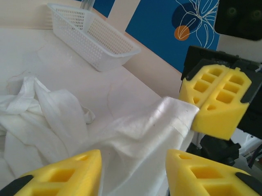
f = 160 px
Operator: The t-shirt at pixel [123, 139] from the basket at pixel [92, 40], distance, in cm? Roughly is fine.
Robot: 51 centimeters
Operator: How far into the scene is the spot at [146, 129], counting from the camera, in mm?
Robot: 108 millimeters
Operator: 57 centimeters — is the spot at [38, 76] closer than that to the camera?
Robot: yes
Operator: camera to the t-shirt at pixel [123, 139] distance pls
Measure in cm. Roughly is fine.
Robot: 11 centimeters
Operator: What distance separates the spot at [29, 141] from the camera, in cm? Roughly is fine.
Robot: 26 centimeters
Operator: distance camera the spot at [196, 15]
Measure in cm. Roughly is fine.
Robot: 61 centimeters
